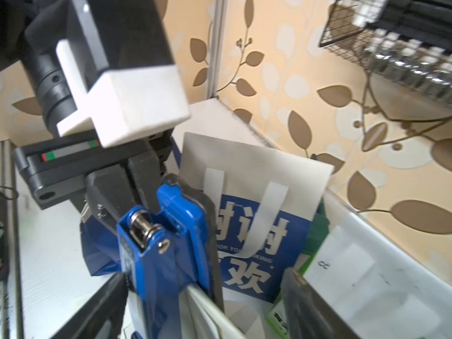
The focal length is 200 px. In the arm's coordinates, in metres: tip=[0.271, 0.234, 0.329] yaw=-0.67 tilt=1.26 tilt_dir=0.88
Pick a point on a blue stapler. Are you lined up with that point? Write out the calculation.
Blue stapler: pixel (157, 257)
Going straight down, the gripper lands at: (202, 283)
Gap right in the picture ~ -0.020 m
Gap up in the picture ~ 0.002 m
Picture right, in the arm's axes = (cos(yaw), sin(yaw)) = (cos(-0.67), sin(-0.67)) = (0.784, -0.621)
Picture up, in the arm's axes = (-sin(yaw), cos(yaw)) = (0.621, 0.784)
Move = gap right * picture right + gap up * picture up = -0.020 * (0.784, -0.621) + 0.002 * (0.621, 0.784) = (-0.014, 0.014) m
Goal = tip + move = (0.271, 0.234) + (-0.014, 0.014) = (0.257, 0.248) m
Length of the move = sqrt((-0.014)**2 + 0.014**2) = 0.01980 m
Lined up (within 0.02 m)? 0.01980 < 0.02, so yes
